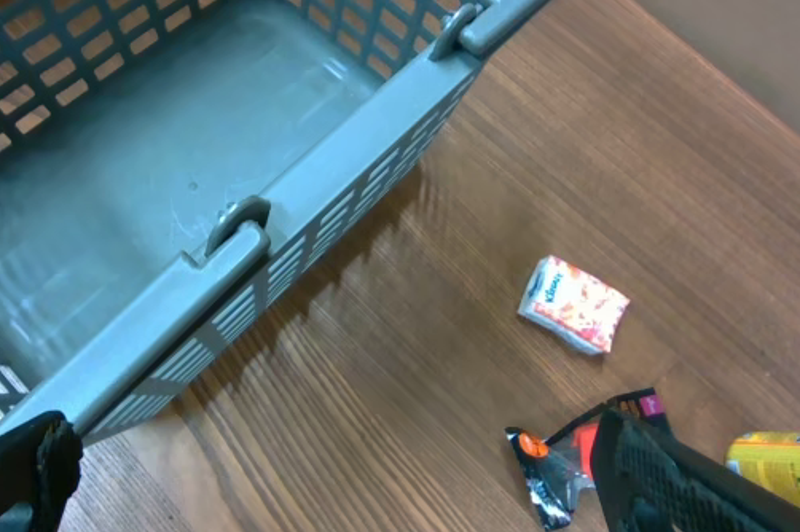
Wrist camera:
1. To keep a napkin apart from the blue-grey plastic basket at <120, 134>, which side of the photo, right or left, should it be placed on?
Right
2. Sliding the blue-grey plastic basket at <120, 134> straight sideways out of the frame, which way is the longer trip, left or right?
Right
